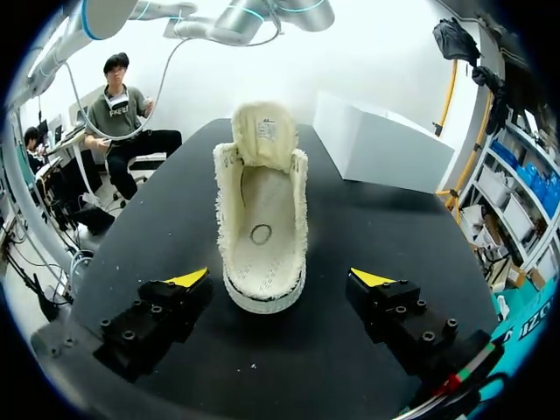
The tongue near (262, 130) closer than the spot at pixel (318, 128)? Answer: yes
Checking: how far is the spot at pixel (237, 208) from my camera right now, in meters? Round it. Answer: 0.20 m
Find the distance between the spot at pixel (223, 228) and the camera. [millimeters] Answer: 146 mm
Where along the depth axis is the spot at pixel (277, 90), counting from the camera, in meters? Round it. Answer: 1.25 m
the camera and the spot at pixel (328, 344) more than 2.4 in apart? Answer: yes
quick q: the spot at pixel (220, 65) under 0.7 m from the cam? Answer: no
